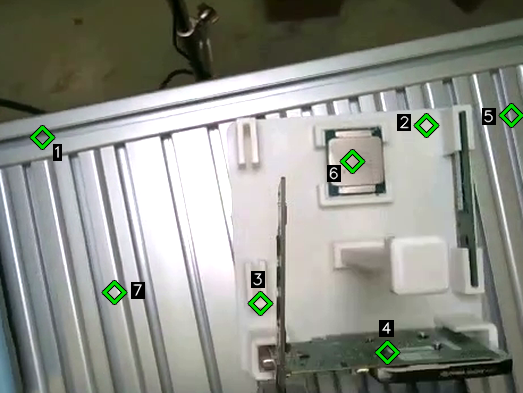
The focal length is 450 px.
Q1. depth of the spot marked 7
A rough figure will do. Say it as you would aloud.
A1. Fourteen inches

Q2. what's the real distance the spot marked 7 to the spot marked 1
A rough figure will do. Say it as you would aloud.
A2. Six inches

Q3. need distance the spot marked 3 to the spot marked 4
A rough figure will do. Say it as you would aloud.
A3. Four inches

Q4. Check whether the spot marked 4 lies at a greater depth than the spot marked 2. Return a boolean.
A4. False

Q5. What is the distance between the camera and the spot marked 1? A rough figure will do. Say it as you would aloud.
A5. Fifteen inches

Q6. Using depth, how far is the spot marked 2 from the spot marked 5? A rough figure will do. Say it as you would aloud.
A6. Three inches

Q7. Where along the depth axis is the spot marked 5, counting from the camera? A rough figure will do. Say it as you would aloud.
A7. Fifteen inches

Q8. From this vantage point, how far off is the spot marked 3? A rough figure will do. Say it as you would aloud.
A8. Thirteen inches

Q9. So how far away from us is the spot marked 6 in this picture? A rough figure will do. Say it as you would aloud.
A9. Fourteen inches

